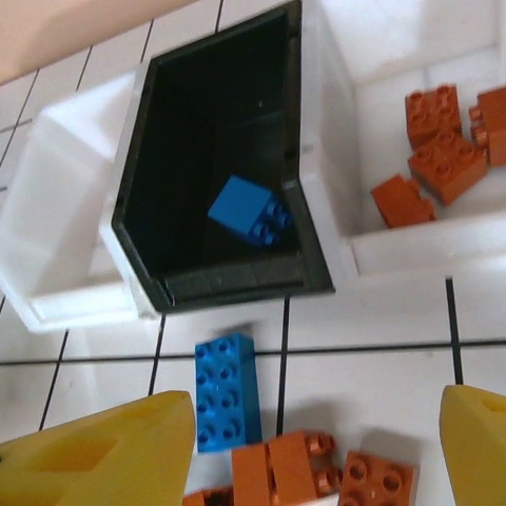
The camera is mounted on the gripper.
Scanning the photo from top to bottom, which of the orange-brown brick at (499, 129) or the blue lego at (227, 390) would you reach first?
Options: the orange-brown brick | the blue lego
the orange-brown brick
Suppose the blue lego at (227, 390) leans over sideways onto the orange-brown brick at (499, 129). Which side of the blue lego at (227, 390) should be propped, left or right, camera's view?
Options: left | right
right
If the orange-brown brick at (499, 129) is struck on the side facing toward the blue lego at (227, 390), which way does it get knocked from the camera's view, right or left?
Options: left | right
right
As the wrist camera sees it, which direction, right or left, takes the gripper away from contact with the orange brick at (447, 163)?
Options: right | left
left
